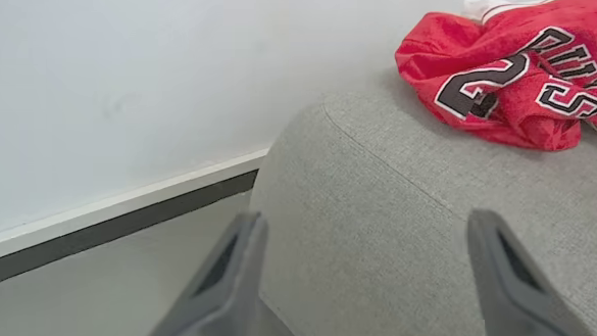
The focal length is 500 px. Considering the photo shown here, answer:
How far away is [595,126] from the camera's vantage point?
418 millimetres

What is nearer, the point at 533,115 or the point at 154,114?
the point at 533,115

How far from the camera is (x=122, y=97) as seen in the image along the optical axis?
1.937 ft

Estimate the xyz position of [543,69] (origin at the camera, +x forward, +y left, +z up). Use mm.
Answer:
(379, -195, 79)

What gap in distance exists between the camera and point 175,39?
59.4 cm

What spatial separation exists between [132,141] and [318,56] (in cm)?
30.2

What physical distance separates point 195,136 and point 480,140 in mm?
420

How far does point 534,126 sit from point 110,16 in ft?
1.381

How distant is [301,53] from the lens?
74.1 centimetres

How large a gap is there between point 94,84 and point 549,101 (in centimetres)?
45.3

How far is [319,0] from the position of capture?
70.6 centimetres

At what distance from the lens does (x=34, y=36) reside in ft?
1.617

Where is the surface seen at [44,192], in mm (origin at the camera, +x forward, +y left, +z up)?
(589, 282, -28)

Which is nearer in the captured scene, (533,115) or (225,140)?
(533,115)

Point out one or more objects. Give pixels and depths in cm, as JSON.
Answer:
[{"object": "clothing", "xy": [558, 67], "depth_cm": 37.9}]

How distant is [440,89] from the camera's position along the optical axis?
1.274 feet

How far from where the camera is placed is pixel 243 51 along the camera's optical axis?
668 millimetres
